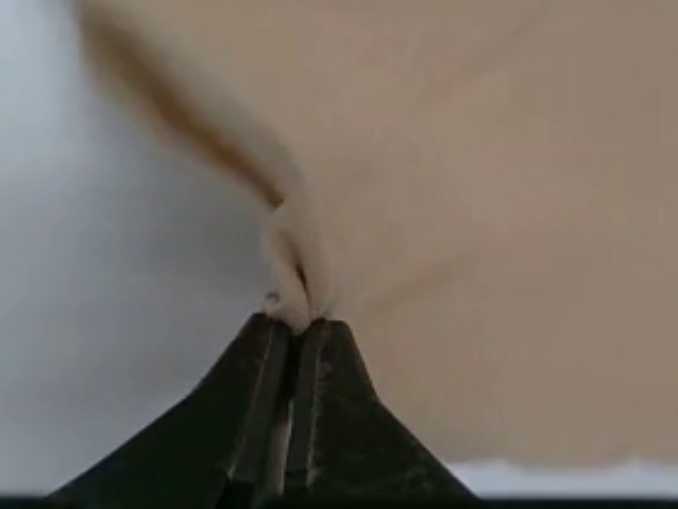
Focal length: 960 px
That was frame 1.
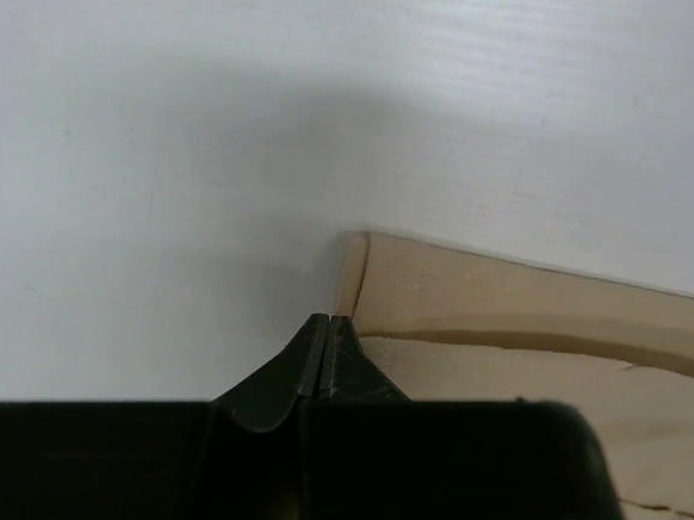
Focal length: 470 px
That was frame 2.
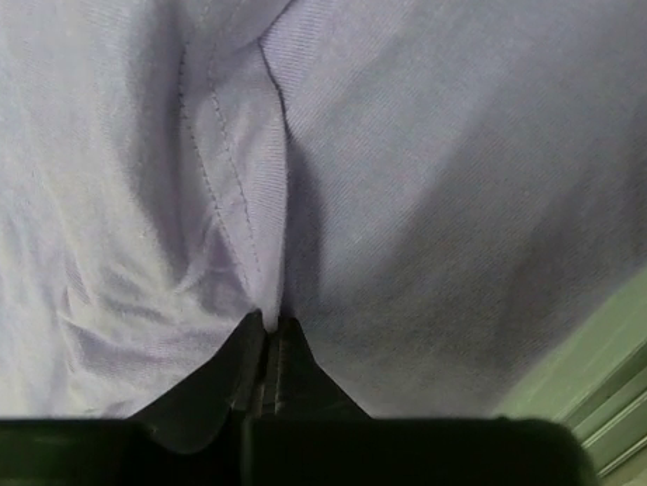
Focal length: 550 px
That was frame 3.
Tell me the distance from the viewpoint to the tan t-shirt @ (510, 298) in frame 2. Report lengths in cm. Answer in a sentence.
The distance from the camera to the tan t-shirt @ (510, 298) in frame 2 is 18.9 cm.
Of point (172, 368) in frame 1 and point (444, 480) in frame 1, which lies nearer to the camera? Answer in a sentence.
Weighing point (172, 368) in frame 1 against point (444, 480) in frame 1 for camera distance, the nearer is point (444, 480) in frame 1.
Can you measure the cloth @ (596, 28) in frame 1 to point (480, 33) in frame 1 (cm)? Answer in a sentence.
From the cloth @ (596, 28) in frame 1 to point (480, 33) in frame 1 it is 3.1 cm.
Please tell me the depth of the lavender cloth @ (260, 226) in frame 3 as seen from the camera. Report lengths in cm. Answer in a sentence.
In camera coordinates, the lavender cloth @ (260, 226) in frame 3 has a depth of 13.0 cm.
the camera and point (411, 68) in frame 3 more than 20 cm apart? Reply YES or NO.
NO
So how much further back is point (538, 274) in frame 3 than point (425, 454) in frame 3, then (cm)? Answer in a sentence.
Behind point (425, 454) in frame 3, at a greater camera distance, sits point (538, 274) in frame 3, by 9.0 cm.
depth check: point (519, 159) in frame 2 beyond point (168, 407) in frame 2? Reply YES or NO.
YES
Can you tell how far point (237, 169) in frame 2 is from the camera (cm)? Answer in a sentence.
The distance from the camera to point (237, 169) in frame 2 is 17.4 cm.
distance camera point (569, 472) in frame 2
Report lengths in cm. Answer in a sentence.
Point (569, 472) in frame 2 sits 3.0 cm from the camera.
